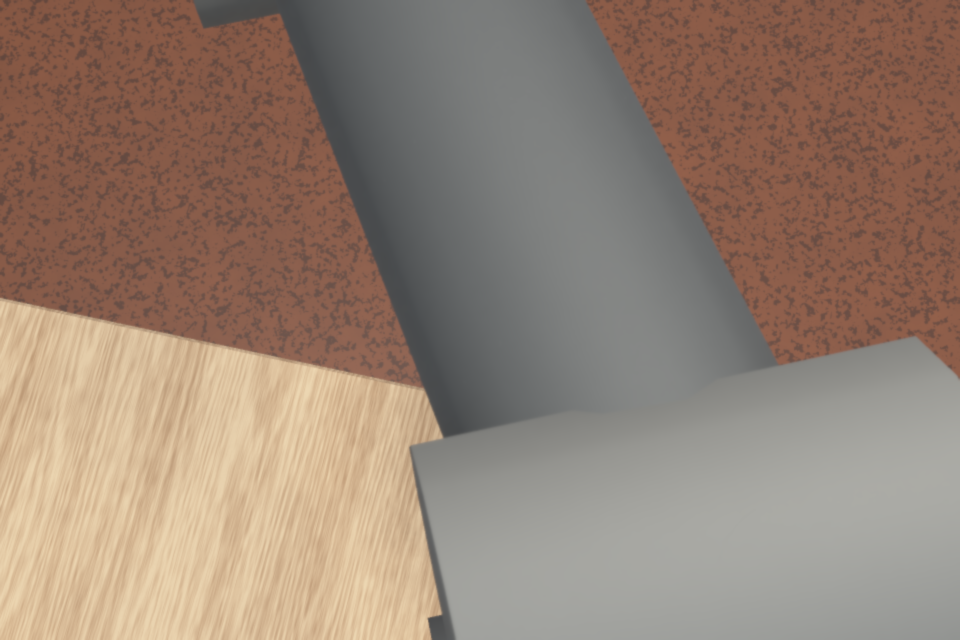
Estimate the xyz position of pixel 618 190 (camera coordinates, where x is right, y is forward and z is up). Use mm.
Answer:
(27, 352, 25)

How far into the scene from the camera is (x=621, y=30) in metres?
1.717

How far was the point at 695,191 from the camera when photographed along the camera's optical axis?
166.5 centimetres

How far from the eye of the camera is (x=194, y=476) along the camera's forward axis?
868 mm

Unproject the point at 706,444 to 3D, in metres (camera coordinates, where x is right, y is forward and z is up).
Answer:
(0.039, 0.305, -0.021)

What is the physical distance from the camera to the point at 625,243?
34.2 centimetres

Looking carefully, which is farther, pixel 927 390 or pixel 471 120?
pixel 471 120

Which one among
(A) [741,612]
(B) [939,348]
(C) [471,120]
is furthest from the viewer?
(B) [939,348]

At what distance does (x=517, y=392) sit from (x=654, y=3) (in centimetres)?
144.0

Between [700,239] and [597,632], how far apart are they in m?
0.098

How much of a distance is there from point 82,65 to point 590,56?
4.580ft

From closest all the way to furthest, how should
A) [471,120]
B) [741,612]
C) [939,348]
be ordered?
1. [741,612]
2. [471,120]
3. [939,348]

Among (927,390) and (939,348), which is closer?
(927,390)

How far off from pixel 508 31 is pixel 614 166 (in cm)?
4.1

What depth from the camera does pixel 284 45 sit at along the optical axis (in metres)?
1.711

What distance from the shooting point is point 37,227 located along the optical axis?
1.652m

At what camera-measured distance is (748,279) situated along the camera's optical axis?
5.374 ft

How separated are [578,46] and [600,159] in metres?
0.034

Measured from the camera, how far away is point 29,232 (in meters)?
1.650

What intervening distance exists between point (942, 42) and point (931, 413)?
58.38 inches

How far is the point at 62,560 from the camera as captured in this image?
854 mm

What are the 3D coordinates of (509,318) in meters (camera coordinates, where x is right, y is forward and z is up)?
(0.006, 0.339, 0.000)

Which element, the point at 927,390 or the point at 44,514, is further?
the point at 44,514
